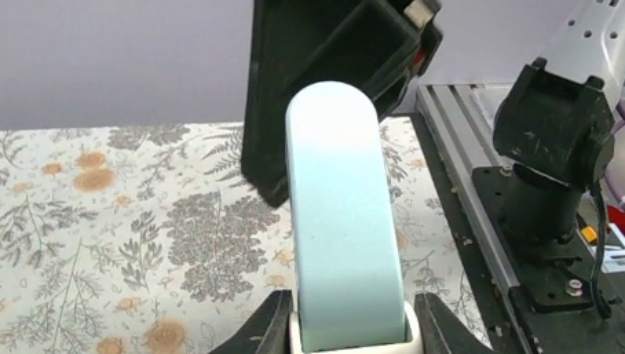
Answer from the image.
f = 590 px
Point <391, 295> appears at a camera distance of 12.1 centimeters.
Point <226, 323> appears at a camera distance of 45.4 centimeters.
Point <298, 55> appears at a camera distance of 22.4 centimeters.
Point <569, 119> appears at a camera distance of 42.5 centimeters.
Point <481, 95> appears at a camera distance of 76.4 centimeters.
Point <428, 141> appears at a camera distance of 69.2 centimeters.
